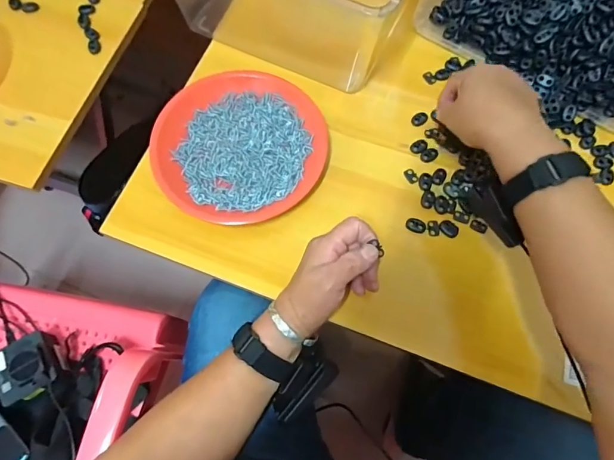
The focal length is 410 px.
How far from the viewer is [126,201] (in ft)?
1.524

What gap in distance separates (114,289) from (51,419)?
0.476m

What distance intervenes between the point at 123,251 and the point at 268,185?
0.685 meters

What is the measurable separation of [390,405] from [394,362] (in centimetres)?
8.2

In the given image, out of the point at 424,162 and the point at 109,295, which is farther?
the point at 109,295

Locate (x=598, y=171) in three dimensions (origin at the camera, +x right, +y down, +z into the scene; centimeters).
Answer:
(34.2, -6.9, 47.6)

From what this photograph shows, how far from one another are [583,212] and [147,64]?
2.544 ft

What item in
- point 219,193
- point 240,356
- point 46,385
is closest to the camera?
point 240,356

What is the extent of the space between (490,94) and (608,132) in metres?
0.231

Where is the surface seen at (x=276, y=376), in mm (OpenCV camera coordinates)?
(-29, 136, 378)

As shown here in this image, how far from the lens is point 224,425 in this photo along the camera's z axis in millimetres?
358

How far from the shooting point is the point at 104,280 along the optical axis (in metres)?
0.978

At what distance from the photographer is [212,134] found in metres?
0.482

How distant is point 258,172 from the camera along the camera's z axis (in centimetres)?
46.5

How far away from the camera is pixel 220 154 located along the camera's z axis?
1.551ft

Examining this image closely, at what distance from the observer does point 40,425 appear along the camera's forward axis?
1.700ft

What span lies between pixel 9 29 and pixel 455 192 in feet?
2.020

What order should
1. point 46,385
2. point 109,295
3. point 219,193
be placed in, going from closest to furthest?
point 219,193 < point 46,385 < point 109,295

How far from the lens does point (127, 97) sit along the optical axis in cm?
80.1

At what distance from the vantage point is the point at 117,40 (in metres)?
0.545

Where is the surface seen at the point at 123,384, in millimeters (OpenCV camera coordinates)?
(-182, 154, 403)

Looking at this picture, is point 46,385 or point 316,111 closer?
point 316,111

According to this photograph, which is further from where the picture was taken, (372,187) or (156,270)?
(156,270)
